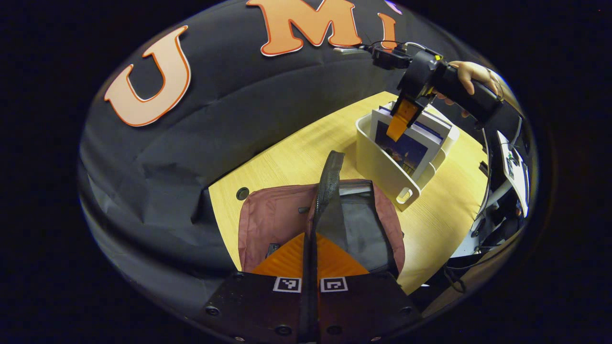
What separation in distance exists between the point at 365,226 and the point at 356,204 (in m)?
0.063

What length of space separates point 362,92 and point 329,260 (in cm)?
80.1

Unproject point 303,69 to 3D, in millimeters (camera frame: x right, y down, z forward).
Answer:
(-5, -361, 359)

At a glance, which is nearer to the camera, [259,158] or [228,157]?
[228,157]

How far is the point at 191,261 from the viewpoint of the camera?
0.369 metres

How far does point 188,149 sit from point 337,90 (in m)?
0.586

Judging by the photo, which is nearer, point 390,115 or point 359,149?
point 390,115

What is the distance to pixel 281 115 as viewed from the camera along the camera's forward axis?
0.481 meters

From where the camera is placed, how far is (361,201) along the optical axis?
1.117 feet

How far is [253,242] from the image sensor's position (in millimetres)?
286

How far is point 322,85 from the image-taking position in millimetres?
454

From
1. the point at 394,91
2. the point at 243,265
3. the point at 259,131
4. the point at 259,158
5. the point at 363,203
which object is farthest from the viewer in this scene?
the point at 394,91

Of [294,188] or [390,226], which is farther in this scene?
[294,188]

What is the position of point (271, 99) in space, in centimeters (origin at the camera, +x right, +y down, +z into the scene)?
(-10.2, -25.8, 40.0)

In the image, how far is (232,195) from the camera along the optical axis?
1.655ft

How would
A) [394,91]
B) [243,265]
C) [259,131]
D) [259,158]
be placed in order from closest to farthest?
[243,265] < [259,131] < [259,158] < [394,91]

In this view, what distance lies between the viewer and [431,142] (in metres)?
0.199

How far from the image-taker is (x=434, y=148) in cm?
19.9

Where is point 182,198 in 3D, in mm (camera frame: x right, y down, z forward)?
(-437, 94, 413)

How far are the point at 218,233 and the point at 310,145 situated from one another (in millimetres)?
520

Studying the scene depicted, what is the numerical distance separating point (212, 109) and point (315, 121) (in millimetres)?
431

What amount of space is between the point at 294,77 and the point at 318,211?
0.436 m

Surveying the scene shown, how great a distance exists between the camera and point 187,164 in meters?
0.392
